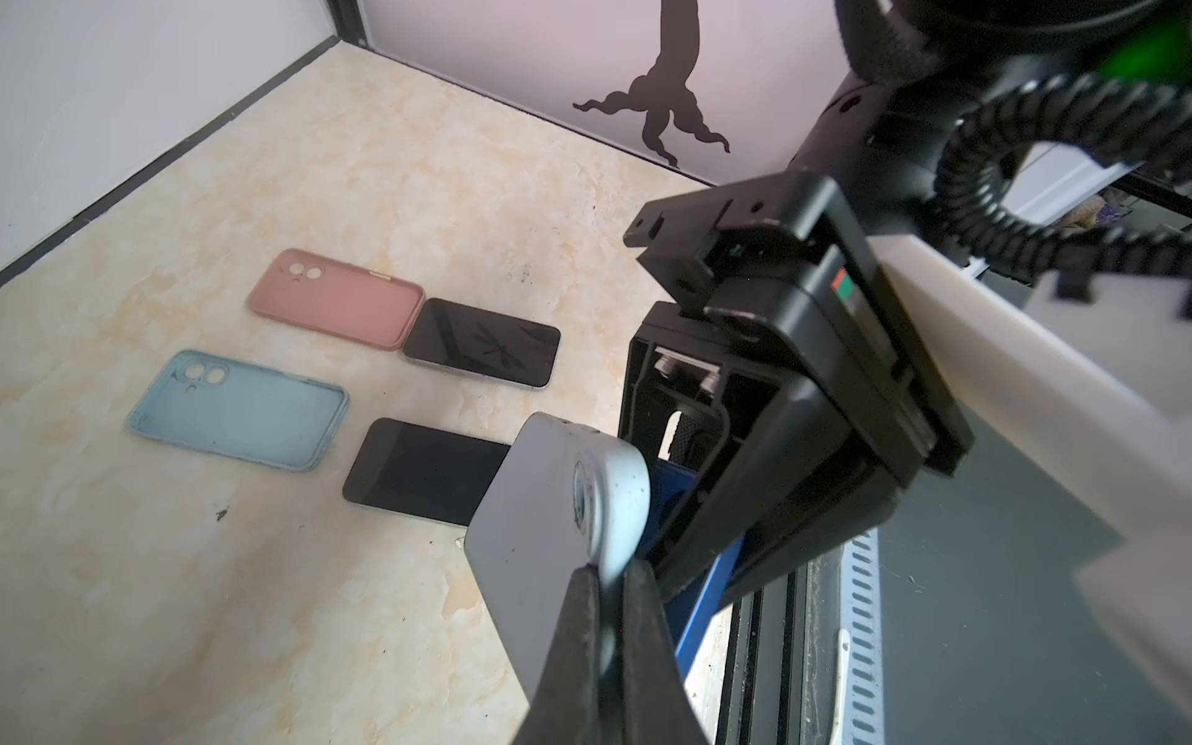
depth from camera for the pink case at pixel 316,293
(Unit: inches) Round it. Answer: Estimated at 17 inches.
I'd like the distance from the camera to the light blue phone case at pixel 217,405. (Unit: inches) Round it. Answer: The camera is 14 inches from the light blue phone case at pixel 217,405.
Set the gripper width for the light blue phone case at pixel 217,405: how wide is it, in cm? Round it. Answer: Just about 8 centimetres.
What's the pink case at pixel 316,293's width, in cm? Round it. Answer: Best guess: 8 centimetres.
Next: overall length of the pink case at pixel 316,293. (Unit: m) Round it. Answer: 0.16 metres or so.
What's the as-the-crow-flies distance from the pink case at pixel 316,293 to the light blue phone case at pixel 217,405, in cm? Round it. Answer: 12 centimetres
